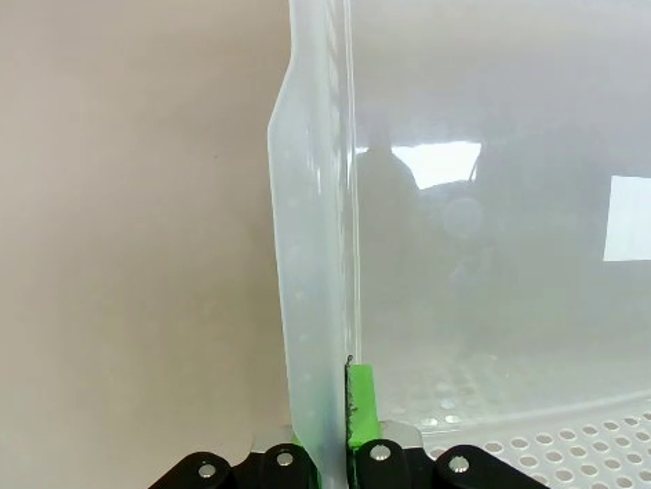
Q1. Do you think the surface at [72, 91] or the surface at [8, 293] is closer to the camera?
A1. the surface at [72, 91]

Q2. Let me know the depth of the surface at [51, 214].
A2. about 23.0 cm

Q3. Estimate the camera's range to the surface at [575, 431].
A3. about 21.2 cm

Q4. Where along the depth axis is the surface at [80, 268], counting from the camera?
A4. about 23.7 cm

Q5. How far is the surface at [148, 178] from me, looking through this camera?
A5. about 21.9 cm

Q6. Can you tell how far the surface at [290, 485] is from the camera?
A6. about 9.5 cm

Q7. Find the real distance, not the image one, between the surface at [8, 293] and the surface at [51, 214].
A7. about 6.3 cm

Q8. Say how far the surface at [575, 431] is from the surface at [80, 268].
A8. about 26.3 cm

